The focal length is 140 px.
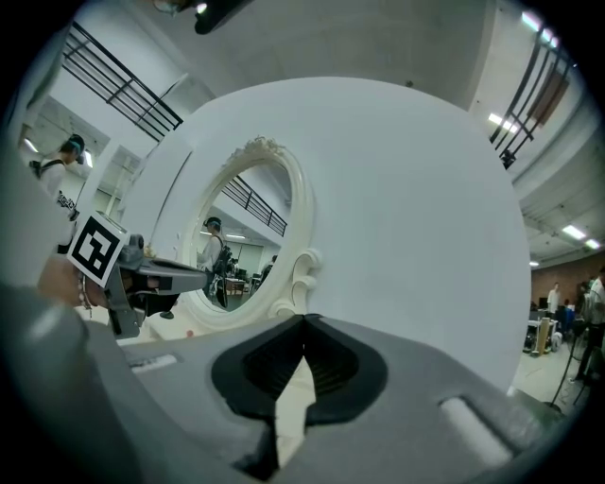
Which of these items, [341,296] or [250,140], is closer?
[341,296]

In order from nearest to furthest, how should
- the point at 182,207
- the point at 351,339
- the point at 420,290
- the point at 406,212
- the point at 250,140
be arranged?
1. the point at 351,339
2. the point at 420,290
3. the point at 406,212
4. the point at 250,140
5. the point at 182,207

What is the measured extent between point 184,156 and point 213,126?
39.1 cm

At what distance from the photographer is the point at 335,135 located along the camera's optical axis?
463 millimetres

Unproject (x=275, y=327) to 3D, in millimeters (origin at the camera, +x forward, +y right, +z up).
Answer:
(84, -18, -56)

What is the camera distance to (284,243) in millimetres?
347

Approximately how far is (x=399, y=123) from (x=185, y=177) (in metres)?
1.23

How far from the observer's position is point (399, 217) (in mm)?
322

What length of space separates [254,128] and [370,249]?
85.4 centimetres

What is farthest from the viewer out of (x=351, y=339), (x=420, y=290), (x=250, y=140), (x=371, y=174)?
(x=250, y=140)

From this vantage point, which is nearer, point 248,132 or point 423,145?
point 423,145

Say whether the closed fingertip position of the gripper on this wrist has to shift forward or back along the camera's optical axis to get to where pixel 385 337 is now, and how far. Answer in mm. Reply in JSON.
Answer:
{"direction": "back", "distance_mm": 41}

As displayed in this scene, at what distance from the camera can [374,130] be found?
1.385 ft

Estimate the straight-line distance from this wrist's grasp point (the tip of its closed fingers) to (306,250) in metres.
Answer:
0.22

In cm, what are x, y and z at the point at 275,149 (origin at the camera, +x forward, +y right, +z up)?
(45.1, -10.1, 32.3)

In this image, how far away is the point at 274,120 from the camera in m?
0.62

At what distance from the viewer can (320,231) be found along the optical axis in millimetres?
374

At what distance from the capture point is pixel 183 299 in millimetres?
397

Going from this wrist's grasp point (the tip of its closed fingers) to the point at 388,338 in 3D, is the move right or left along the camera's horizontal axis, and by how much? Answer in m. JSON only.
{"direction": "right", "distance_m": 0.054}

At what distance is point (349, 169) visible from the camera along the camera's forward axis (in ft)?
1.32

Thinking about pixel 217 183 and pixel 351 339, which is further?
pixel 217 183

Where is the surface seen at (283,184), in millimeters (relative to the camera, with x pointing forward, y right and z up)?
(449, -69, 185)

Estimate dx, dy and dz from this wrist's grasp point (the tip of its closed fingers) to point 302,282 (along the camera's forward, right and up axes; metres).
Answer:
(0.198, 0.005, -0.037)

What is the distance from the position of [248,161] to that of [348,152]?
0.40 meters

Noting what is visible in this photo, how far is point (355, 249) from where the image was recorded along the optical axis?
33.5 centimetres

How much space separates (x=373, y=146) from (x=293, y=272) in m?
0.48

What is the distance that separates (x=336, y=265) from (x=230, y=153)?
763 mm
